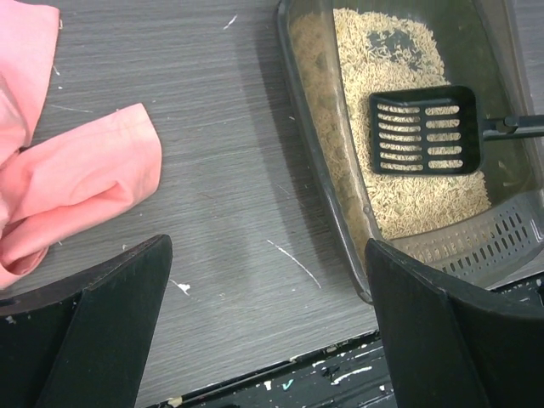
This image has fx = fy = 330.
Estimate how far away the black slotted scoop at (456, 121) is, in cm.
35.6
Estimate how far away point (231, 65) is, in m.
0.364
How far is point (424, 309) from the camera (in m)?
0.092
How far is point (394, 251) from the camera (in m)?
0.124
